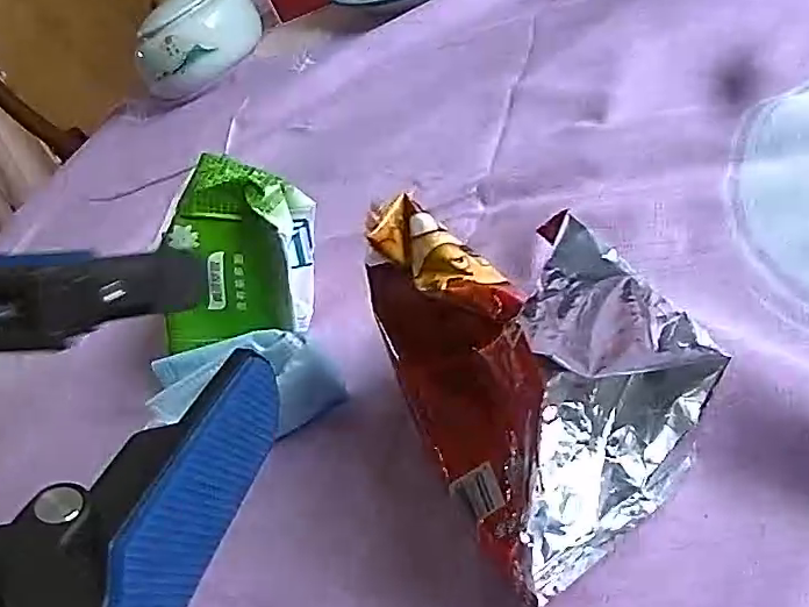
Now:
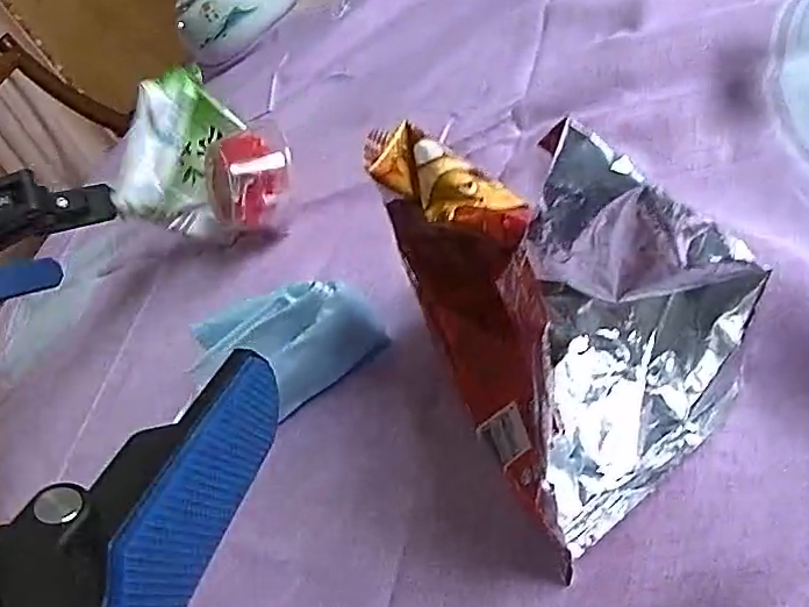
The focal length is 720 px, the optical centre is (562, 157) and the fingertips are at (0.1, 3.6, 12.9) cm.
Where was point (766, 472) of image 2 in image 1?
[716, 536]
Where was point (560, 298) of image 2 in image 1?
[548, 370]
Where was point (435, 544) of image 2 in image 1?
[395, 592]
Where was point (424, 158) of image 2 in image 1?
[419, 230]
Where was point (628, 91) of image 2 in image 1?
[591, 179]
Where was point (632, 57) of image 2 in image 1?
[598, 147]
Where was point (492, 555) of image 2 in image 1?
[452, 603]
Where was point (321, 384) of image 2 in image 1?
[282, 432]
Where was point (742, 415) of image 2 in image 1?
[693, 486]
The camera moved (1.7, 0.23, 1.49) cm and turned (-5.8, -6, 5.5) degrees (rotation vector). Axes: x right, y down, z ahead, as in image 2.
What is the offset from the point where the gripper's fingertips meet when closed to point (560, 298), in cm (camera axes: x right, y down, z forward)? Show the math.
In image 1: (548, 370)
Lens distortion: small
Corrected for the turn = (548, 370) rotated by (5.8, 6, -5.5) degrees = (640, 290)
Shift in x = 640 − 560 = 80 px
Pixels from centre = 640 − 562 = 78 px
Depth = (focal length × move right − pixels from centre × move ahead) / shift = (720 × 1.7 − 78 × 1.49) / 80 = (1224 − 116.22) / 80 = 1107.78 / 80 = 13.8 cm
Right of the camera = (x − centre x) × depth / focal length = (560 − 562) × 13.8 / 720 = 0.0 cm
Down from the camera = (y − centre y) × depth / focal length = (298 − 157) × 13.8 / 720 = 2.7 cm
Offset = (right, down, depth) − fingertips = (0.0, 2.7, 13.8) − (0.1, 3.6, 12.9) = (-0.1, -0.9, 0.9) cm
Between the fingers? maybe
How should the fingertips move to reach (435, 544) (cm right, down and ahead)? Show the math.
In image 1: (395, 592)
Lens distortion: noticeable, but triangulation still works here
Corrected for the turn = (395, 592) rotated by (5.8, 6, -5.5) degrees = (515, 502)
Shift in x = 515 − 435 = 80 px
Pixels from centre = 515 − 562 = -47 px
Depth = (focal length × move right − pixels from centre × move ahead) / shift = (720 × 1.7 − (-47) × 1.49) / 80 = (1224 − (-70.03)) / 80 = 1294.03 / 80 = 16.2 cm
Right of the camera ≈ -3.2 cm
Down from the camera ≈ 9.9 cm
Offset = (right, down, depth) − fingertips = (-3.2, 9.9, 16.2) − (0.1, 3.6, 12.9) = (-3.3, 6.3, 3.3) cm
Between the fingers? no
